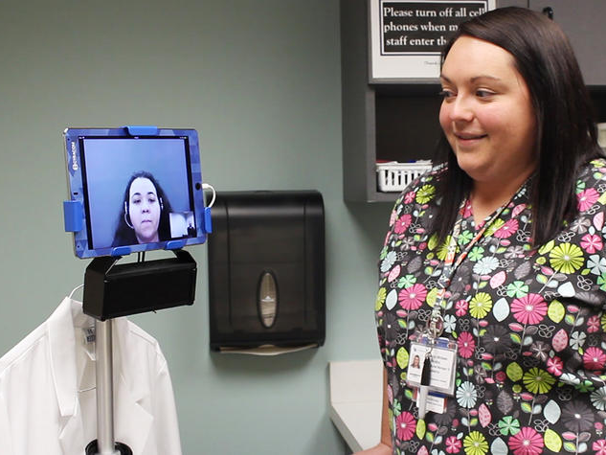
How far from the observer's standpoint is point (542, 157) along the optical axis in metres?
1.06

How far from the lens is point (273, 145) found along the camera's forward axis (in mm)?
2016

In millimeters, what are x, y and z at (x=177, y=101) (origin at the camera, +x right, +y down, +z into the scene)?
(-344, -347, 1967)

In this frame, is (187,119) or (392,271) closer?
(392,271)

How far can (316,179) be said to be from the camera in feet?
6.70

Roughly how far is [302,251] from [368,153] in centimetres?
35

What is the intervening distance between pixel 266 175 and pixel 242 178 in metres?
0.07

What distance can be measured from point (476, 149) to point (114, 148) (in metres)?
0.54

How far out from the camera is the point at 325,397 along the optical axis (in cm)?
209

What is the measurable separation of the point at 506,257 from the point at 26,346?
82cm

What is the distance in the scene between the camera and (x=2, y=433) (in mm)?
1198

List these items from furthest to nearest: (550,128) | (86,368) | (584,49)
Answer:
1. (584,49)
2. (86,368)
3. (550,128)

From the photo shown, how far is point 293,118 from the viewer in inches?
79.5

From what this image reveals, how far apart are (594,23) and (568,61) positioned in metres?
0.87

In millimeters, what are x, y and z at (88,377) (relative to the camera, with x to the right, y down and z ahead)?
(-388, 272, 1301)

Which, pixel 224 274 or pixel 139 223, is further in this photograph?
pixel 224 274

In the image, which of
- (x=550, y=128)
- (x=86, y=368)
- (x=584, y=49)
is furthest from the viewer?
(x=584, y=49)

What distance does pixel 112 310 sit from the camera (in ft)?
3.53

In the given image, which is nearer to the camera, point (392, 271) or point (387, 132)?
point (392, 271)

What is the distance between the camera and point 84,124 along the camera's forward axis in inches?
75.7

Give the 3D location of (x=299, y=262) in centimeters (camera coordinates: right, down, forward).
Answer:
(-1, 10, 196)

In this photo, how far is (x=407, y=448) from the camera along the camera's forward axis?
3.72ft

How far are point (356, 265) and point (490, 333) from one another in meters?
1.08
